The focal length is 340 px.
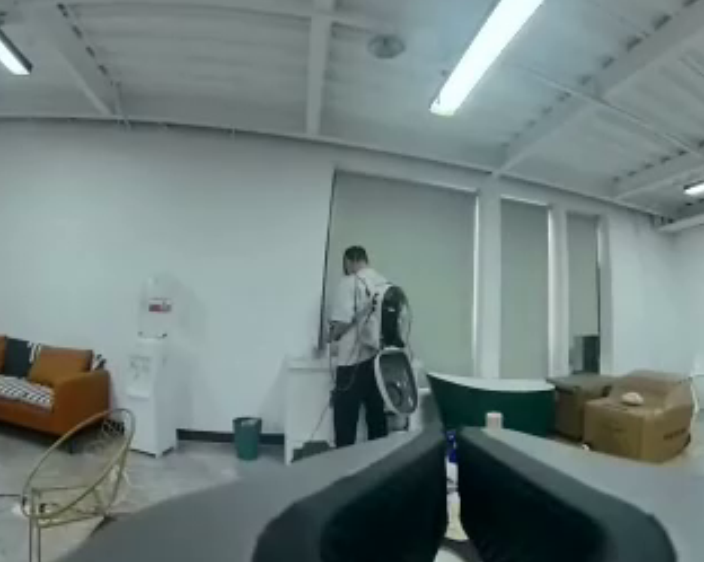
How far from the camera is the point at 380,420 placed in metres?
2.242

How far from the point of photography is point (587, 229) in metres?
3.571

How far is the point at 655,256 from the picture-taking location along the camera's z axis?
3569 millimetres

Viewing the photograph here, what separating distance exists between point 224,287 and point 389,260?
1489 millimetres

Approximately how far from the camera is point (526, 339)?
3330 mm

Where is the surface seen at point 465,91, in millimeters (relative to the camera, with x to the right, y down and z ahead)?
(655, -1175, 1814)

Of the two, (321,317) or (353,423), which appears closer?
(353,423)

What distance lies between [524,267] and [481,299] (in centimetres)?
67.9

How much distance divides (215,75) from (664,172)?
14.340 ft

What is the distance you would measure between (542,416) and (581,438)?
0.390 m

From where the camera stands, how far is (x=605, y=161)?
2783 millimetres

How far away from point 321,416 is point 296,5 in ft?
8.699

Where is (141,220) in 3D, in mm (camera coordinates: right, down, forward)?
(-1857, -493, 2869)

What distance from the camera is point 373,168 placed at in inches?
126.76

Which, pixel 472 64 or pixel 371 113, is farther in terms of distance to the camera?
pixel 371 113

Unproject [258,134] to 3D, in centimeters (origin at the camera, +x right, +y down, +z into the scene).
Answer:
(-92.0, -134.6, 308.1)

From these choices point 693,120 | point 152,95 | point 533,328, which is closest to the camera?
point 693,120

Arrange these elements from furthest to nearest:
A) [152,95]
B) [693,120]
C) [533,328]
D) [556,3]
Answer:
[533,328] → [152,95] → [693,120] → [556,3]

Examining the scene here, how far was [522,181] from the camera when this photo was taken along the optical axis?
134.48 inches

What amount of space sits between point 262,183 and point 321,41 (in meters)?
1.537

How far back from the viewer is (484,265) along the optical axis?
10.732 ft

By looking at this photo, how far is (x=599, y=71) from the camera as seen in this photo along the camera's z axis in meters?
1.647

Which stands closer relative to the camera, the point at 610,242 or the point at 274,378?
the point at 274,378
